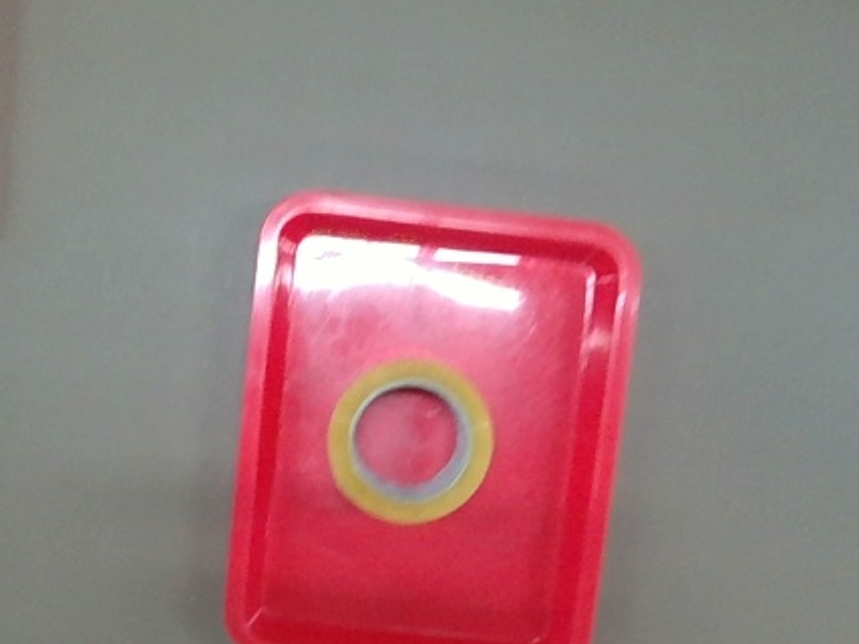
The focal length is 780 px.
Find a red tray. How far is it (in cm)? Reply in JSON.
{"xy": [312, 584], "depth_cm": 58.4}
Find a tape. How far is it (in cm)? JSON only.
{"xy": [411, 439], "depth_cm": 57.4}
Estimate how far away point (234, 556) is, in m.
0.553
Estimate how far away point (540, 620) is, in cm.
58.9
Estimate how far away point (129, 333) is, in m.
0.566
